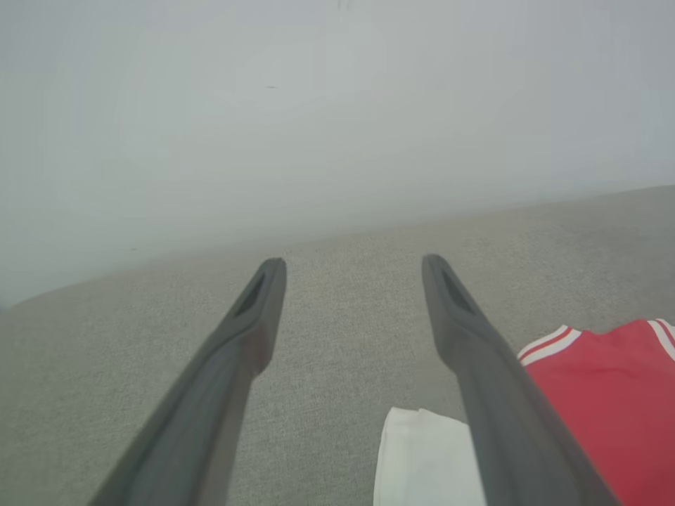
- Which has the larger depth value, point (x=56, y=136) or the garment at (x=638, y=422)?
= point (x=56, y=136)
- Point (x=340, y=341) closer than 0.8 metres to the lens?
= yes
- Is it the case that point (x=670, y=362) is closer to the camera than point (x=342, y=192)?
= yes
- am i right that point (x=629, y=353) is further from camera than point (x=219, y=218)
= no
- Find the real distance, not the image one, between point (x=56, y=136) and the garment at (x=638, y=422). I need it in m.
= 0.686
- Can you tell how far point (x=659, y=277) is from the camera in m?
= 0.334
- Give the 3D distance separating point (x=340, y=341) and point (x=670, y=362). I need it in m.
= 0.279
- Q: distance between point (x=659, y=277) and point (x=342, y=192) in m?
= 0.437
